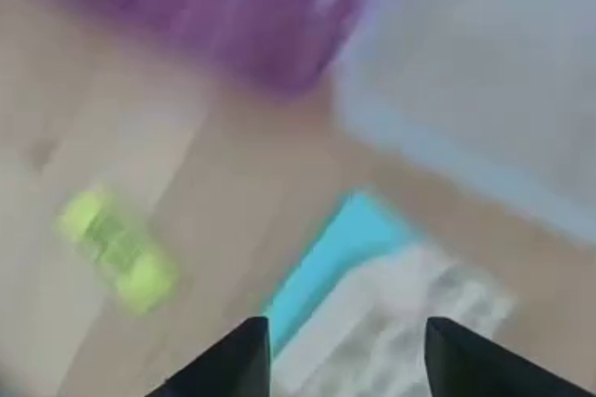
Estimate the actual length of the yellow eraser at pixel (x=111, y=238). [centimeters]
Answer:
5.2
What's the actual width across the yellow eraser at pixel (x=111, y=238)? [centimeters]
Answer:
2.3
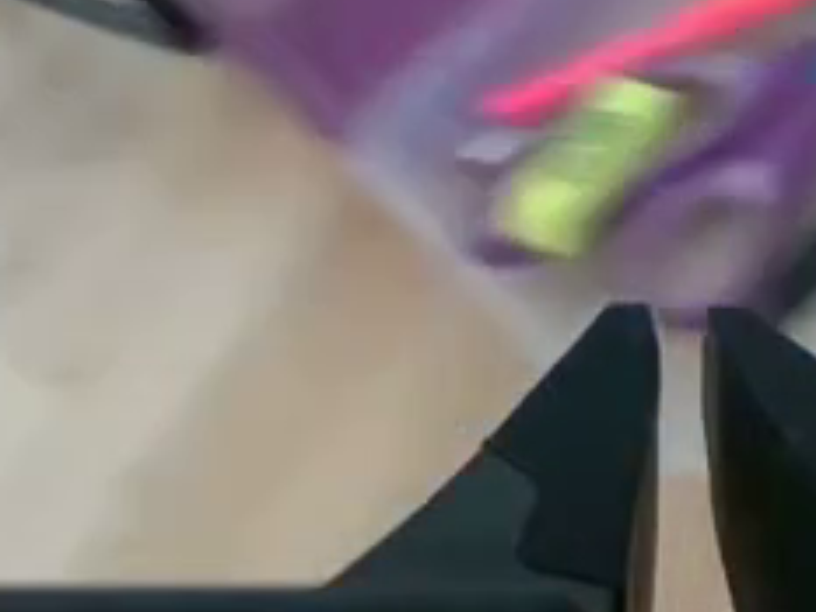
Estimate the actual length of the small yellow eraser at pixel (x=604, y=152). [centimeters]
Answer:
4.9
What's the actual width across the small yellow eraser at pixel (x=604, y=152)? [centimeters]
Answer:
2.2
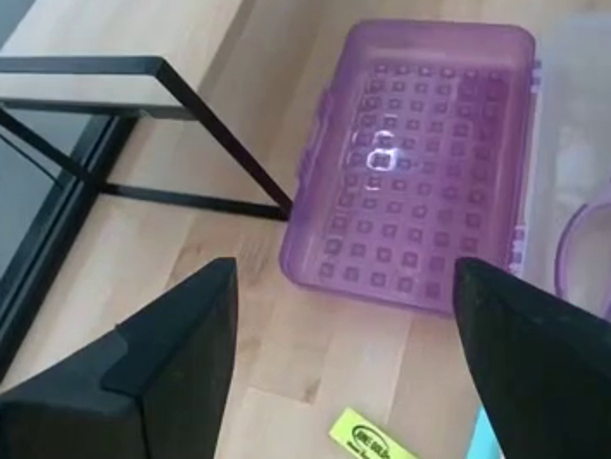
What's the actual width across the purple lid at pixel (x=409, y=175)? [centimeters]
Answer:
15.2
